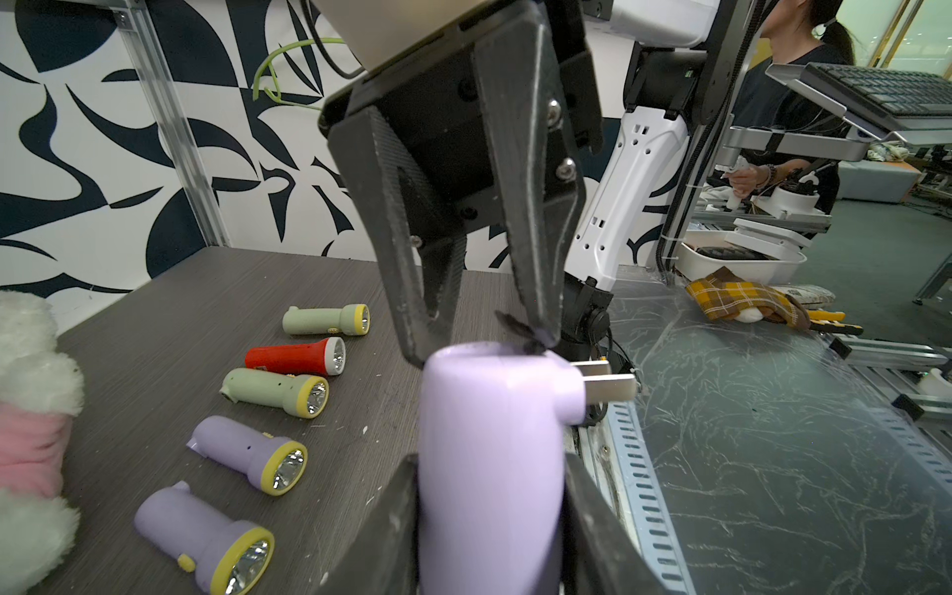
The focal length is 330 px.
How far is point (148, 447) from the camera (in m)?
0.37
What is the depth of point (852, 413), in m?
0.47
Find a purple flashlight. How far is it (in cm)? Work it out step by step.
Location: (266, 457)
Edges: (199, 424), (300, 476)
Span in pixels = sqrt((300 - 199)**2 + (476 - 424)**2) = 114 px
True span ~ 12.0 cm
Distance = focal length * true span / span in pixels = 330 * 12.0 / 114 = 34.7 cm
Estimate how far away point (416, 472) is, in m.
0.09
